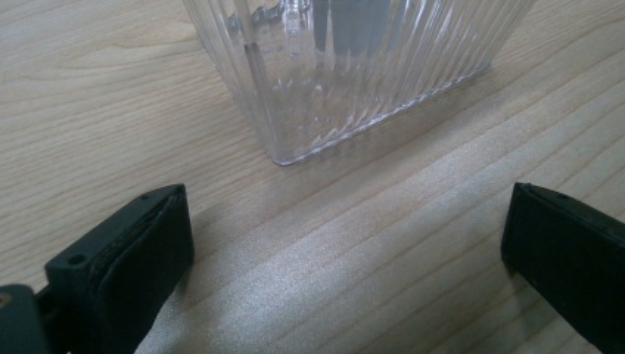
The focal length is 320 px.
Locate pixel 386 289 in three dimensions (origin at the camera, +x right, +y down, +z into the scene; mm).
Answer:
(21, 32, 92)

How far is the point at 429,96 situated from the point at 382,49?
4.3 cm

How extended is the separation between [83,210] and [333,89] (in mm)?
90

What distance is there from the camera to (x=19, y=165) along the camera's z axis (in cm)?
11.3

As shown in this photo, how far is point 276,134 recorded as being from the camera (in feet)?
0.313

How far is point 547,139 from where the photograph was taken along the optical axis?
113mm

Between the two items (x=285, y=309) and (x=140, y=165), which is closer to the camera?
(x=285, y=309)

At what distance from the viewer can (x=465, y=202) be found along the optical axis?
0.103m

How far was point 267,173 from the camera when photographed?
10.9 cm

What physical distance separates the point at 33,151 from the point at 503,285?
16.4cm

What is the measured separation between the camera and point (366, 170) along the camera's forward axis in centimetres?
10.9

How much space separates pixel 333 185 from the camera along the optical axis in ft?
0.351

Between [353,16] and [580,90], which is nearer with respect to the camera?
[353,16]

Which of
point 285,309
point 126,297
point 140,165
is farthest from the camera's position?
point 140,165

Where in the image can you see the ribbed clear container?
(354, 73)

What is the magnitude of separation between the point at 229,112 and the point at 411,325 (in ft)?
0.309

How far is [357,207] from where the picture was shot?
0.339 feet

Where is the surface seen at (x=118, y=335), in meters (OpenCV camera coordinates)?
(-0.037, 0.030, 0.060)
